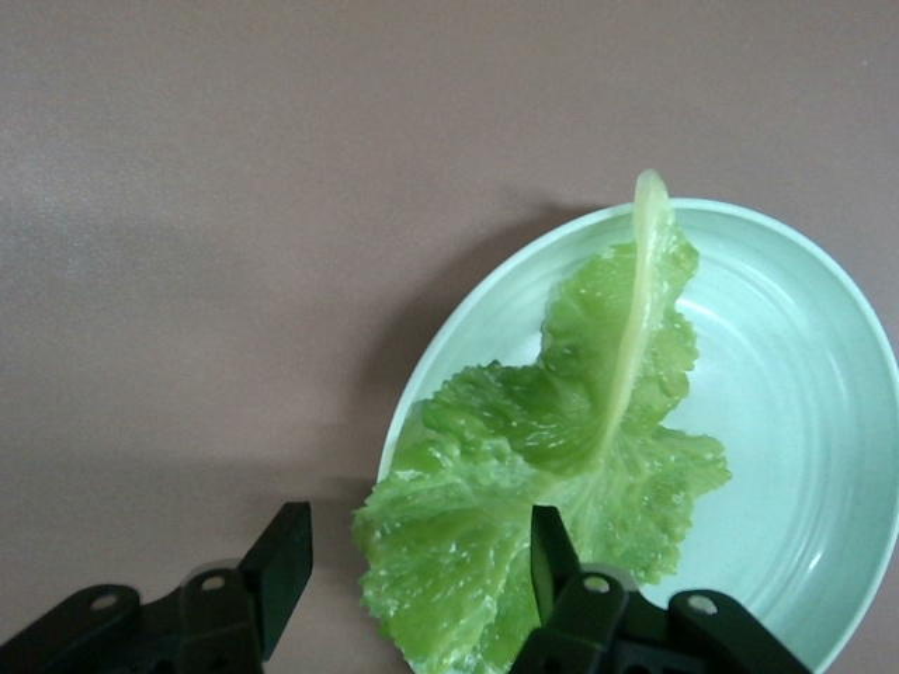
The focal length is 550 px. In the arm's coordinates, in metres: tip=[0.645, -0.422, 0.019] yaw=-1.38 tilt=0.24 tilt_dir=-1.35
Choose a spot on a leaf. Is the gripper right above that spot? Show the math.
Leaf: pixel (562, 450)
Going straight down, the gripper lands at: (419, 548)
Error right in the image ≈ 0.048 m
Error up in the image ≈ 0.026 m
Image right, in the arm's axes = (cos(yaw), sin(yaw)) = (cos(-1.38), sin(-1.38)) = (0.190, -0.982)
Image up, in the arm's axes = (-sin(yaw), cos(yaw)) = (0.982, 0.190)
Move = error right × image right + error up × image up = 0.048 × (0.190, -0.982) + 0.026 × (0.982, 0.190) = (0.035, -0.042) m
New position = tip + move = (0.645, -0.422) + (0.035, -0.042) = (0.680, -0.464) m
Length of the move = √(0.035² + (-0.042)²) = 0.055 m
Lined up (within 0.02 m)? 0.055 ≥ 0.02, so no
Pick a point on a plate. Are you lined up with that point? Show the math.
Plate: pixel (787, 381)
Going straight down, the gripper lands at: (419, 548)
Error right in the image ≈ 0.146 m
Error up in the image ≈ 0.041 m
Image right, in the arm's axes = (cos(yaw), sin(yaw)) = (cos(-1.38), sin(-1.38)) = (0.190, -0.982)
Image up, in the arm's axes = (-sin(yaw), cos(yaw)) = (0.982, 0.190)
Move = error right × image right + error up × image up = 0.146 × (0.190, -0.982) + 0.041 × (0.982, 0.190) = (0.068, -0.136) m
New position = tip + move = (0.645, -0.422) + (0.068, -0.136) = (0.713, -0.558) m
Length of the move = √(0.068² + (-0.136)²) = 0.152 m
Lined up (within 0.02 m)? 0.152 ≥ 0.02, so no
